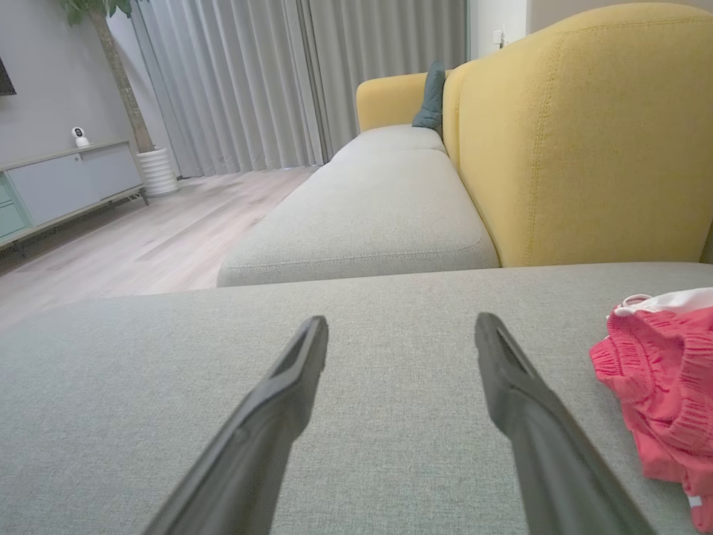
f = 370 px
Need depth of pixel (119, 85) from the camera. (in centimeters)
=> Around 316.5cm.
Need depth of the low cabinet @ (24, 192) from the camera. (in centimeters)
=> Around 216.8cm.
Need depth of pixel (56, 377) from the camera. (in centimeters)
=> Around 39.7cm.
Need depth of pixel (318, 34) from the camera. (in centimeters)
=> Around 343.9cm.
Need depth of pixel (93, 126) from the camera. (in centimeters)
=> Around 306.2cm.
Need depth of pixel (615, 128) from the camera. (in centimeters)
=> Around 47.3cm.
